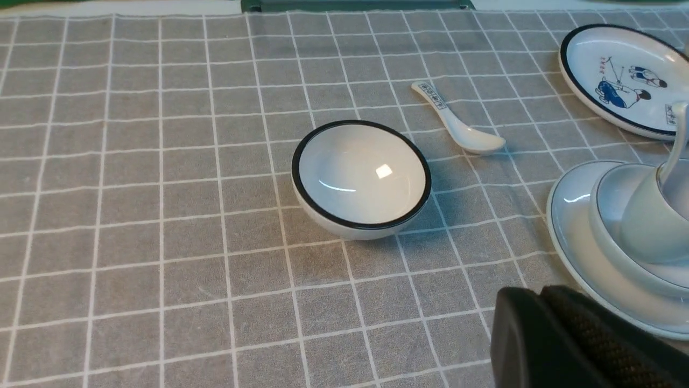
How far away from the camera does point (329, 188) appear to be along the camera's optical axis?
39.7cm

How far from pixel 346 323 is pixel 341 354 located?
0.078 feet

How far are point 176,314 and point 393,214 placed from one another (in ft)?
0.580

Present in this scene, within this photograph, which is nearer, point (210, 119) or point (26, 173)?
point (26, 173)

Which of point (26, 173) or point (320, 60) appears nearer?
point (26, 173)

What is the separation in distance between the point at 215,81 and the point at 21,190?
0.198m

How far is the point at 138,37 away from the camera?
1.689ft

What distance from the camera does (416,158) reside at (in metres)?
0.402

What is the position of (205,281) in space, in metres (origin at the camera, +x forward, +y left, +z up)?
(0.371, 0.107, -0.062)

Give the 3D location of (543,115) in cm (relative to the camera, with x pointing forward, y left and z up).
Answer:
(52.9, -21.4, 9.3)

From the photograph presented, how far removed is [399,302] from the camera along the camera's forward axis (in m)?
0.382

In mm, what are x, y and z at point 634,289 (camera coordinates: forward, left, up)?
(397, -234, -72)

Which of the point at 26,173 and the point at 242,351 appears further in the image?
the point at 26,173

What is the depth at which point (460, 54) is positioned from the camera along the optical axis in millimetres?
567

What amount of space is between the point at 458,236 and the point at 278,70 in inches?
10.07

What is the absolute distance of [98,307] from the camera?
13.74 inches

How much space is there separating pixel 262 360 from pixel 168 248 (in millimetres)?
117

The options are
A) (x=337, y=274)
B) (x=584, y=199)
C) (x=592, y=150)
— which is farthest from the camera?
(x=592, y=150)

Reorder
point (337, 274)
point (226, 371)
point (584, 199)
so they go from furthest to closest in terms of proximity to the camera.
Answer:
point (584, 199)
point (337, 274)
point (226, 371)

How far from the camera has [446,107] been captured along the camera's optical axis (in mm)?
505

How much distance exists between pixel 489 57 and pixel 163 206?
39.9cm

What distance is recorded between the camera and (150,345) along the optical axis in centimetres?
33.9

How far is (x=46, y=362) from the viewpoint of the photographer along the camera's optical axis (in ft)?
1.060
